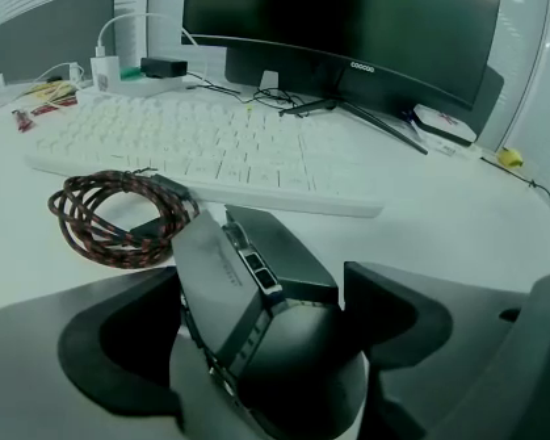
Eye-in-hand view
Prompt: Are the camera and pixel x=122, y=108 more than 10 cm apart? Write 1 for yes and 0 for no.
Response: 1

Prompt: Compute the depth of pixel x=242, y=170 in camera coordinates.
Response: Roughly 15.2 cm.

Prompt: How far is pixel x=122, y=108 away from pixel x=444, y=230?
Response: Roughly 39.0 cm.

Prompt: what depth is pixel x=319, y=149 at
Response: Roughly 19.0 cm.

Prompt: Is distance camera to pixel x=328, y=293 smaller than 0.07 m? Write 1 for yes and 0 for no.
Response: 0

